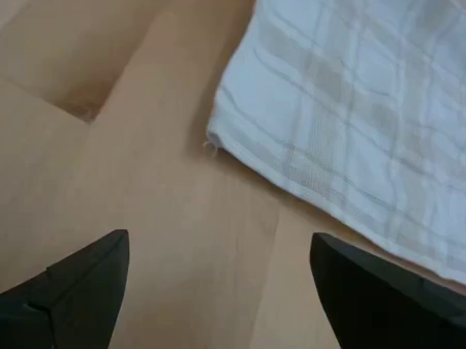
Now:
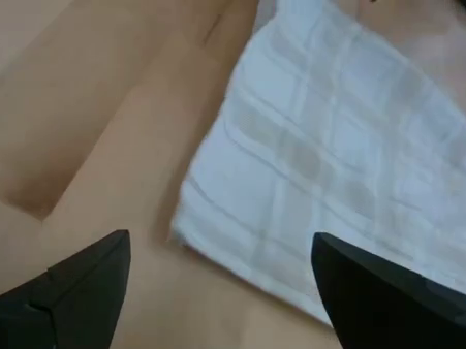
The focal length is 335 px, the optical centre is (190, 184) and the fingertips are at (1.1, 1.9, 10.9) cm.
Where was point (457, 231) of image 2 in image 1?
out of view
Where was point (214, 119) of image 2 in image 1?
[243, 34]
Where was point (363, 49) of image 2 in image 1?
out of view
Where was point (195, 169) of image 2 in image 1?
[227, 80]
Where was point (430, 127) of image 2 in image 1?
[456, 54]
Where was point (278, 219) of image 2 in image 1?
[305, 133]
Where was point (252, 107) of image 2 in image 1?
[277, 28]
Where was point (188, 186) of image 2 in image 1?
[221, 95]
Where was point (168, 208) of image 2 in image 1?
[204, 114]
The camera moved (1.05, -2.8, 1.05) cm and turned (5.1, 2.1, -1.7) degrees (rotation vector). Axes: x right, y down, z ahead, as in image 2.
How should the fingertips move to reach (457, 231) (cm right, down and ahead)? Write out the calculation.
Same point in image 1: out of view, so can't triangulate
Depth by eye: about 25.7 cm
Right of the camera: about 20.7 cm
Down from the camera: about 3.7 cm
From the fingertips = (right, down, depth) - fingertips = (20.7, 3.7, 25.7) - (1.1, 1.9, 10.9) = (19.6, 1.8, 14.8) cm
Is that point where the fingertips would close? no
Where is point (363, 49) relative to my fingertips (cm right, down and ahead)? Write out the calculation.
Same point in image 1: out of view, so can't triangulate
Depth by eye: about 26.8 cm
Right of the camera: about 13.9 cm
Down from the camera: about -11.0 cm
From the fingertips = (right, down, depth) - fingertips = (13.9, -11.0, 26.8) - (1.1, 1.9, 10.9) = (12.8, -12.9, 15.9) cm
Is that point where the fingertips would close? no
